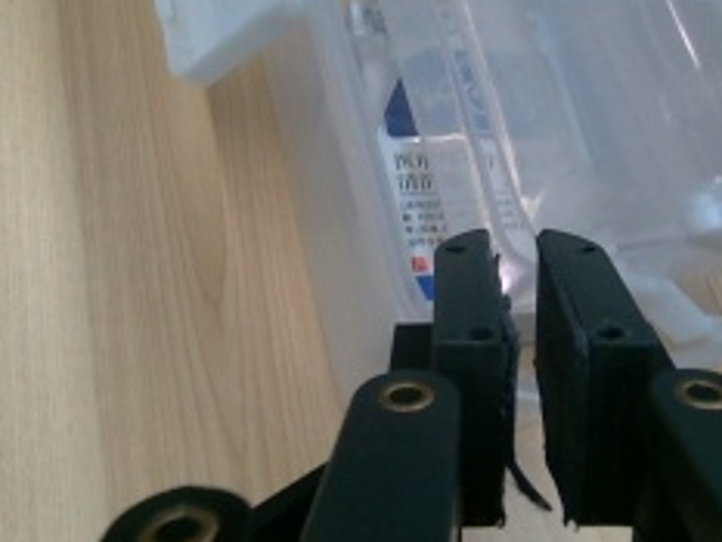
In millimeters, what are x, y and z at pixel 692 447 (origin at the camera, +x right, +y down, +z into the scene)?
(32, 17, 61)

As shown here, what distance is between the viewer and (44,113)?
257 mm

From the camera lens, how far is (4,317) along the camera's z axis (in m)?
0.227

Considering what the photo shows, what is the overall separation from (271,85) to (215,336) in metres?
0.108

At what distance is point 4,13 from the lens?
26.9cm

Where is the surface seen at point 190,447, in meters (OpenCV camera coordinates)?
(-0.052, 0.055, 0.221)

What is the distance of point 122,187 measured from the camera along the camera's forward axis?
0.251m

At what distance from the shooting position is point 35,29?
0.885 ft

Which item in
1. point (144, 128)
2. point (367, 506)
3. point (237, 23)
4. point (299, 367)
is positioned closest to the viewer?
point (367, 506)

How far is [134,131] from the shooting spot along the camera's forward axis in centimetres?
26.1

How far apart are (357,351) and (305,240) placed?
47mm

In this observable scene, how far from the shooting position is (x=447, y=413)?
0.070 metres

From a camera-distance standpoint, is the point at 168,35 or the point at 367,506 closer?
the point at 367,506

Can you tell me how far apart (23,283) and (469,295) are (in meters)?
0.185

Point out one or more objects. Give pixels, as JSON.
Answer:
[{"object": "label", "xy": [413, 184]}]

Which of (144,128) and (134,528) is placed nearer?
(134,528)

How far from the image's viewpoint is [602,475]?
7.9 cm
